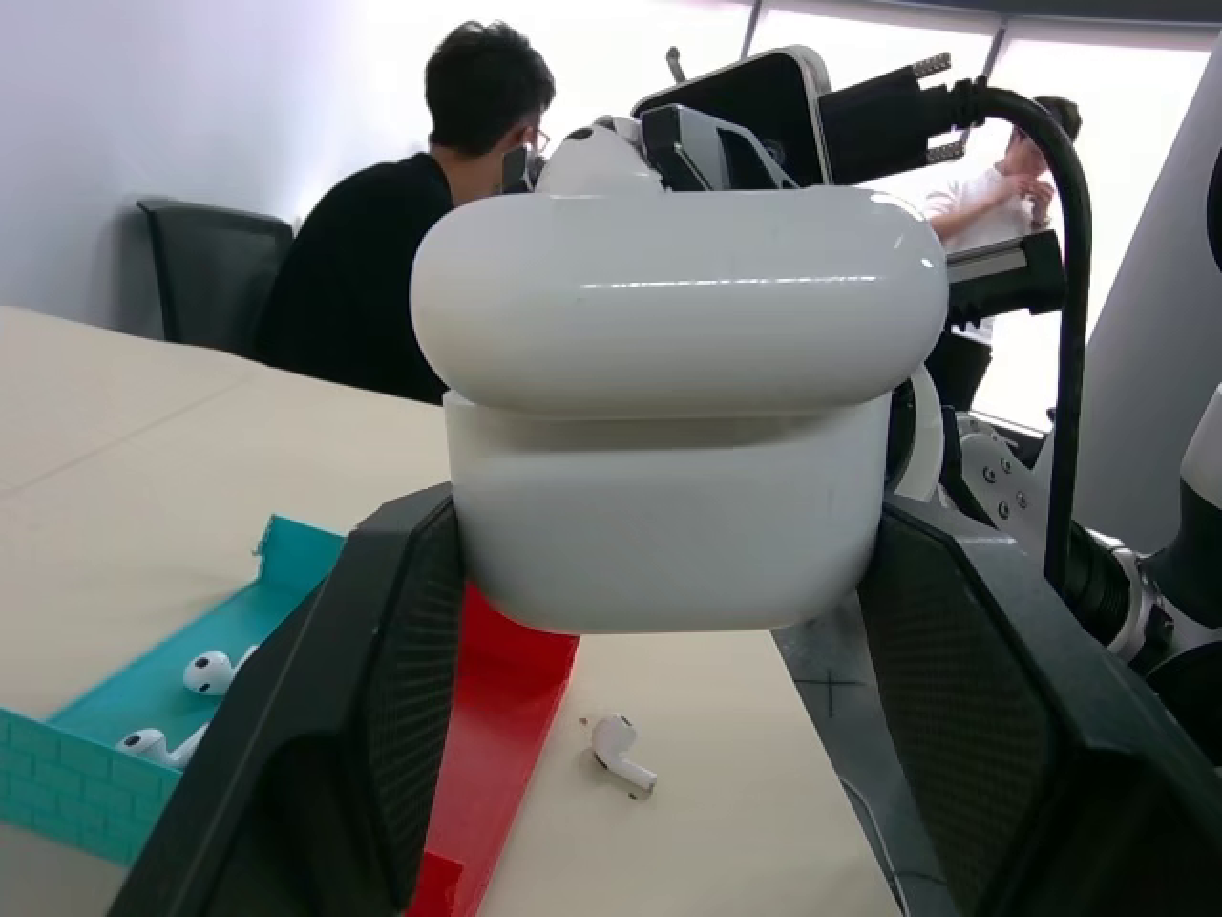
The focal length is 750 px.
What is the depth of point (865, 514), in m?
0.086
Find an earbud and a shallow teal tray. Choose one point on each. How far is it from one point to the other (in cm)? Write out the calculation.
Earbud: at (613, 744), depth ≈ 27.9 cm
Shallow teal tray: at (69, 788), depth ≈ 18.8 cm
Difference across the image ≈ 14.1 cm
Depth difference = 27.9 − 18.8 = 9.1 cm
Straight-line distance = √(difference across the image² + depth difference²) = √(14.1² + 9.1²) = 16.8 cm
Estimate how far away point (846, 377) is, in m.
0.074
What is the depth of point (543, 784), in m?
0.265
